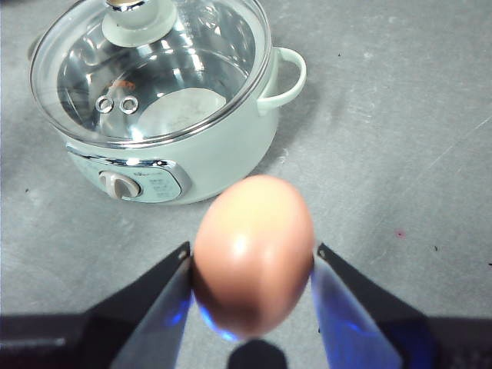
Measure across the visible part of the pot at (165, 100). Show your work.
Physical size ~ 23.8 cm
Opposite edges: (37, 101), (289, 101)
Apparent size = 289 - 37 = 252 px
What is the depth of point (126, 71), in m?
0.440
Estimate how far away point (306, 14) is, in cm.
55.4
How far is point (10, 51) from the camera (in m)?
0.575
